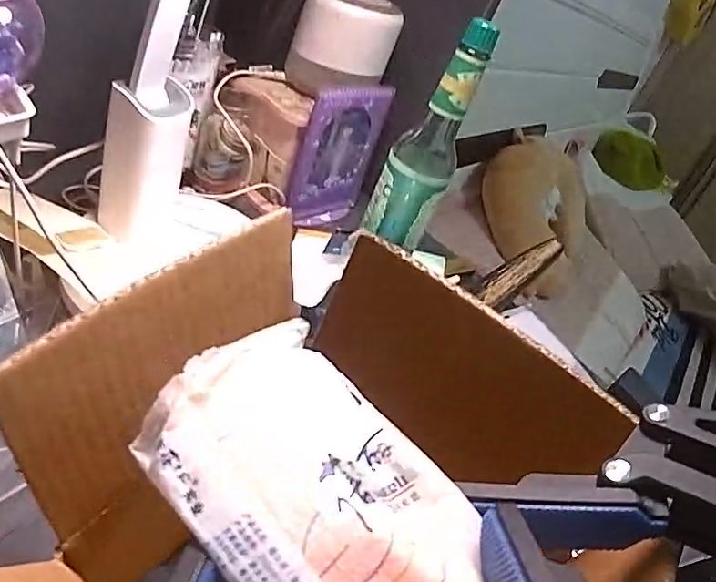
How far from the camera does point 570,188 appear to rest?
0.977m

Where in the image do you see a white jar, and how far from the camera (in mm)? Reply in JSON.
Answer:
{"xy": [347, 35], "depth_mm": 446}

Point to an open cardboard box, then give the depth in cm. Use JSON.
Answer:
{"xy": [456, 375], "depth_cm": 21.8}

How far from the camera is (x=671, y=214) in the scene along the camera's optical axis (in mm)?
1591

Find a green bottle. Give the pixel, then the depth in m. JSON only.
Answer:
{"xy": [429, 146], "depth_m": 0.390}

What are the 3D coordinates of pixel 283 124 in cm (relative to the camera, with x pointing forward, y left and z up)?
(47.1, 6.4, 14.7)

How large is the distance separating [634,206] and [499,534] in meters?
1.619

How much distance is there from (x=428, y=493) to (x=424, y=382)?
112 mm

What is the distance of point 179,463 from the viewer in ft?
0.343

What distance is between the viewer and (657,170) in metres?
1.640

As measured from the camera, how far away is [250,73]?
483 mm

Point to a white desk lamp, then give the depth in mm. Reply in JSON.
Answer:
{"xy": [145, 166], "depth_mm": 359}

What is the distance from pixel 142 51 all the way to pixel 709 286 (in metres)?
1.410

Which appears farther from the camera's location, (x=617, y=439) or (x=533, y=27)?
(x=533, y=27)

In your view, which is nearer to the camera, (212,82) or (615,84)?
(212,82)

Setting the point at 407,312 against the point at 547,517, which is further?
the point at 407,312

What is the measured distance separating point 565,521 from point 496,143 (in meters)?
0.862

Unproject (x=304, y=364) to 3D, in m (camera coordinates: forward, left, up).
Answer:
(0.131, 0.013, -0.017)

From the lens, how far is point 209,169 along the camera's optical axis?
0.487 m

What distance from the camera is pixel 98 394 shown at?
152 millimetres

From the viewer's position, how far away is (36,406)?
13.2 centimetres

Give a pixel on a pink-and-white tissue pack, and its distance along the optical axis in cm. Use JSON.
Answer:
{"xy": [330, 519], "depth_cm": 10.0}
